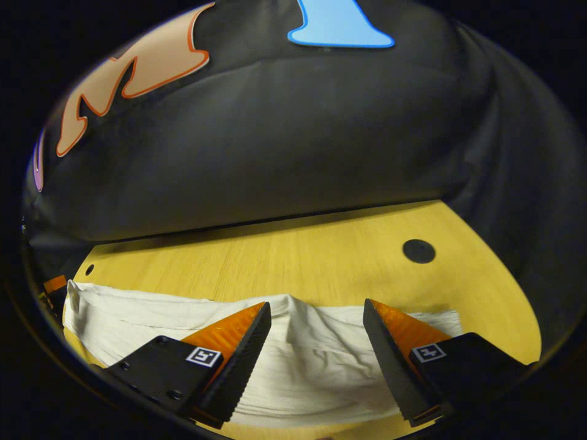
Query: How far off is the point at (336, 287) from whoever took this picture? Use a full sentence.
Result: The depth of the point at (336, 287) is 0.229 metres.
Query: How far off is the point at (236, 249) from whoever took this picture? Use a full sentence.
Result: The depth of the point at (236, 249) is 0.325 metres.
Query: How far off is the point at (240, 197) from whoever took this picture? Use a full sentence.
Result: The depth of the point at (240, 197) is 0.300 metres.
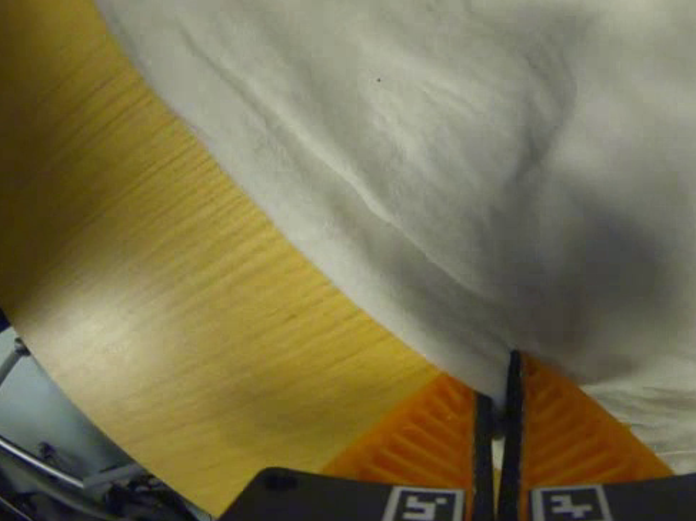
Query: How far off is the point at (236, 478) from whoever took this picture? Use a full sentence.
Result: The depth of the point at (236, 478) is 0.192 metres.
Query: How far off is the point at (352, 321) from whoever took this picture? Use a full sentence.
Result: The depth of the point at (352, 321) is 0.147 metres.
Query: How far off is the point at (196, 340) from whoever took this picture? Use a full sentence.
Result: The depth of the point at (196, 340) is 0.162 metres.
